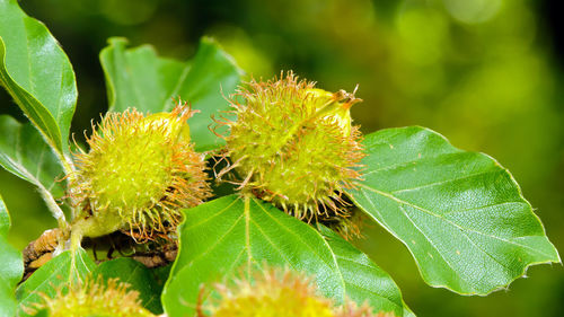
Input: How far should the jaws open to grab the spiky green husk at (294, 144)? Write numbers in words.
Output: Two centimetres
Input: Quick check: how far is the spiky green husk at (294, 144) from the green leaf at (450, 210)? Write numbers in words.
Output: Three centimetres
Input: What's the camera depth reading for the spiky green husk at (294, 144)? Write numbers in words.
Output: Twelve centimetres
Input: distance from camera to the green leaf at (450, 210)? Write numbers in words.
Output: Thirteen centimetres
